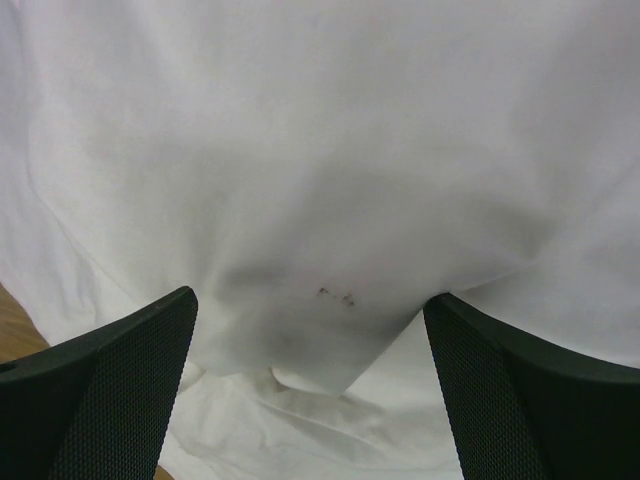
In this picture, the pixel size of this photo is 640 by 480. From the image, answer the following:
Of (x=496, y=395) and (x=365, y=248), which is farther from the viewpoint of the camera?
(x=365, y=248)

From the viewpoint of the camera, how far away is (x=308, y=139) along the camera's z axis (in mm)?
157

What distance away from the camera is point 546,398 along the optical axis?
6.7 centimetres

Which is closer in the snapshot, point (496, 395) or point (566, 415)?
point (566, 415)

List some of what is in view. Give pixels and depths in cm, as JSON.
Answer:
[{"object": "white cloth", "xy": [320, 121], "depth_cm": 15.4}]

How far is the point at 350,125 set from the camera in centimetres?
15.0

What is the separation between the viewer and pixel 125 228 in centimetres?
20.7

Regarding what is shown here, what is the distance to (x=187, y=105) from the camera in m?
0.171

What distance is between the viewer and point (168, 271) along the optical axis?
20.9 cm

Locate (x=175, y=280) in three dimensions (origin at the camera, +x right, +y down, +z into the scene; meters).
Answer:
(-0.079, 0.020, 0.209)

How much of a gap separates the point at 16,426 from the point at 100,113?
167 millimetres

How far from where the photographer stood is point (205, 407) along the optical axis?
0.224m

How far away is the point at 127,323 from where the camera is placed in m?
0.106

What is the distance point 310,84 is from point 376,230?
0.063 m

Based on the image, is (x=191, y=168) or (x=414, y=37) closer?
(x=414, y=37)

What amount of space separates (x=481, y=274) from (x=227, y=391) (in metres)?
0.155

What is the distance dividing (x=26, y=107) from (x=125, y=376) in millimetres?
177

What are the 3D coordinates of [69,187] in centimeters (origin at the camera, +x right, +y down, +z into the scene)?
(-13.5, -2.9, 20.8)
